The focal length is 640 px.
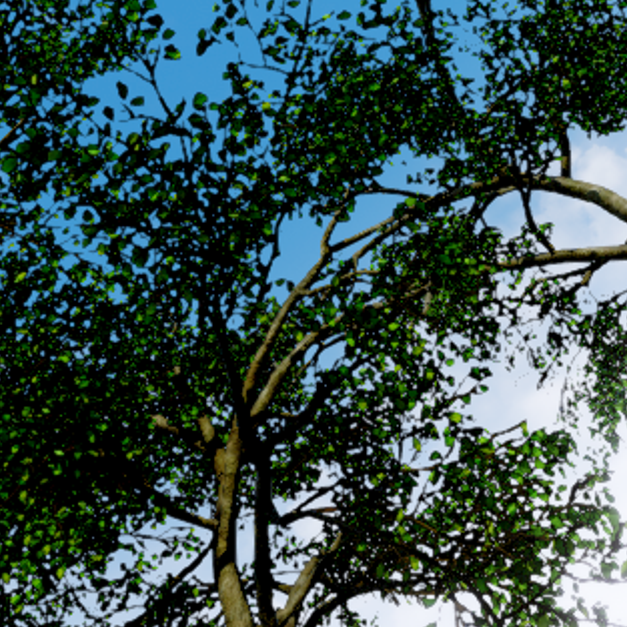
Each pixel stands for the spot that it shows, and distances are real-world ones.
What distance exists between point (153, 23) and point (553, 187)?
2272 cm

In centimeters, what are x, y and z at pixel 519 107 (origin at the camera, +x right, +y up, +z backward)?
(625, 635, -1837)

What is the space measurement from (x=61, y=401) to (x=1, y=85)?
6808 millimetres

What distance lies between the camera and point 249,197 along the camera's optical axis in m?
5.76

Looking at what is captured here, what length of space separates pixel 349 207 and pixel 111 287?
11.6 feet

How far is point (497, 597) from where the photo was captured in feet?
34.5

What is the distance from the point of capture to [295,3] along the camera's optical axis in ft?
20.0

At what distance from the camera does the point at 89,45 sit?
12.5 metres

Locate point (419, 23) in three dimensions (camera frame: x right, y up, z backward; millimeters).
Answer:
(1044, 2882, -5867)

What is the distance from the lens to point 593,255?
2275 cm

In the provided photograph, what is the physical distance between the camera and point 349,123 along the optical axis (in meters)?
6.16

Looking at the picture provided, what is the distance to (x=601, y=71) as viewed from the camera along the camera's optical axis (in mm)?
18038

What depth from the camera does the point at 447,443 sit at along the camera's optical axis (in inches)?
253

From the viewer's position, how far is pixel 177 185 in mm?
6693

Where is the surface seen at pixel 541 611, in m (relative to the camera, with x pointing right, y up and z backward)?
(3.57, -4.46, -10.73)
